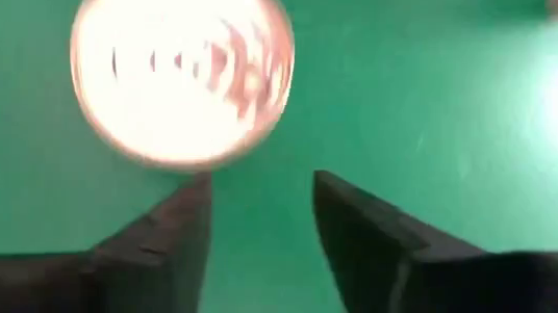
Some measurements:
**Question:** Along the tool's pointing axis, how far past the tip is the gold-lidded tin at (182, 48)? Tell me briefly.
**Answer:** The gold-lidded tin at (182, 48) is 4.3 cm ahead.

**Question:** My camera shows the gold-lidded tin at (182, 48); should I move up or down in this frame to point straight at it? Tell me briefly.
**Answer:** Go up to aim at the gold-lidded tin at (182, 48).

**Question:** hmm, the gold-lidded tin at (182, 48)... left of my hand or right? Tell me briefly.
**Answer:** Left for the gold-lidded tin at (182, 48).

